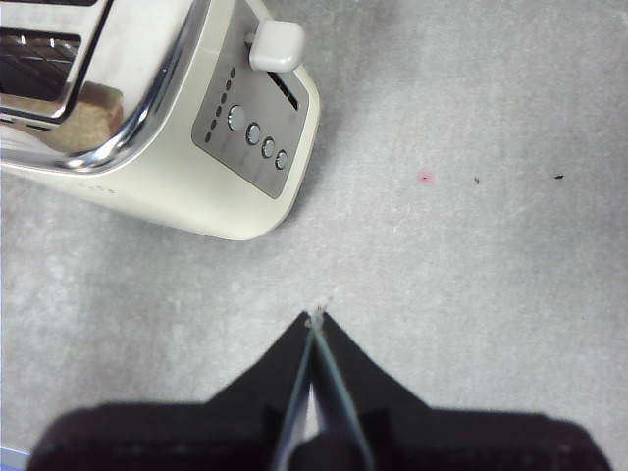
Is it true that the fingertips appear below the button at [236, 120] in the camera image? Yes.
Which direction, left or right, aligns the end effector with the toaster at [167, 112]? The toaster at [167, 112]? left.
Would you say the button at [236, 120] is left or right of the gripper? Pretty sure it's left.
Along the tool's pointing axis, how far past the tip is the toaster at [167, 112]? I'd say 0.098 m.
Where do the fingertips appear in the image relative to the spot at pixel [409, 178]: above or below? The fingertips appear below the spot at pixel [409, 178] in the image.
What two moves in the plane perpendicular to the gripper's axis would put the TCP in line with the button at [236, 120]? You'd move 0.048 m to the left and 0.042 m up.
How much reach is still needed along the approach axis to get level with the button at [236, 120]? I'd say 0.144 m.
